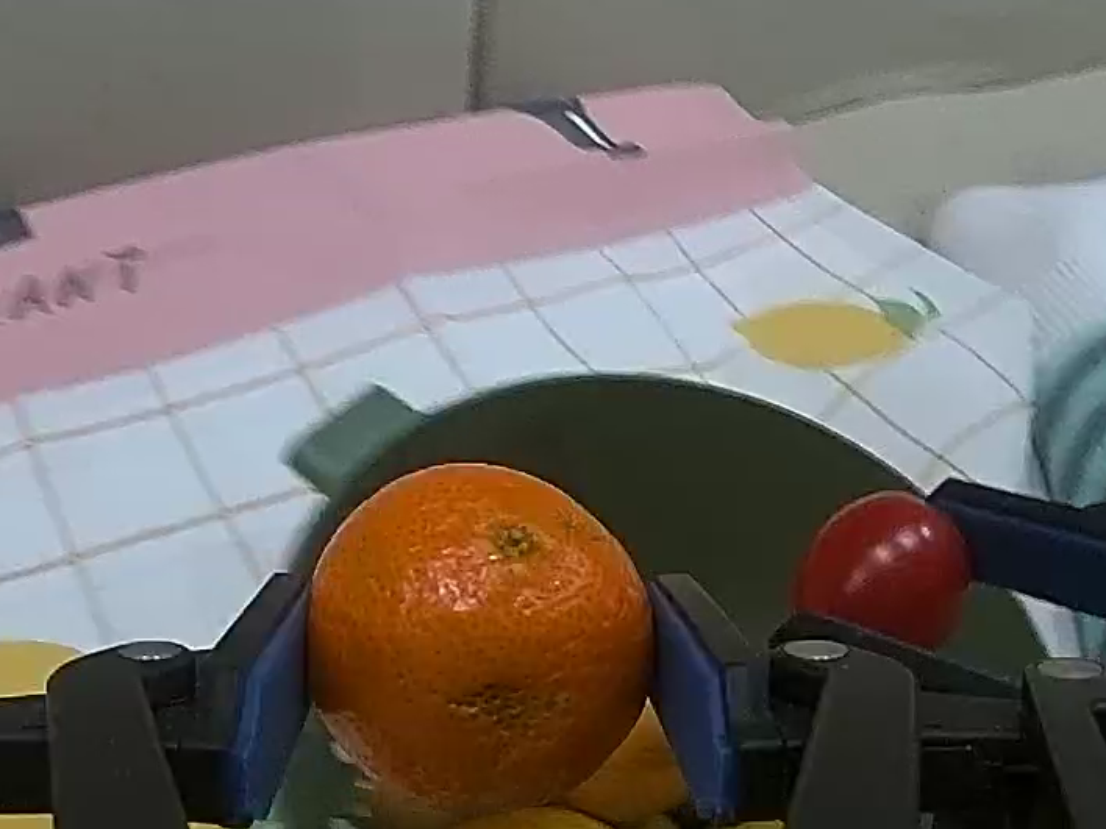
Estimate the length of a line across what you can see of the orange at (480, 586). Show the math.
Real size ≈ 4.2 cm
Endpoints: (480, 466), (480, 811)
Size in pixels = 811 − 466 = 345 px
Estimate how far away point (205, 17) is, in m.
0.466
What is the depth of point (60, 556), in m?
0.320
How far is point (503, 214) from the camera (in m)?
0.472
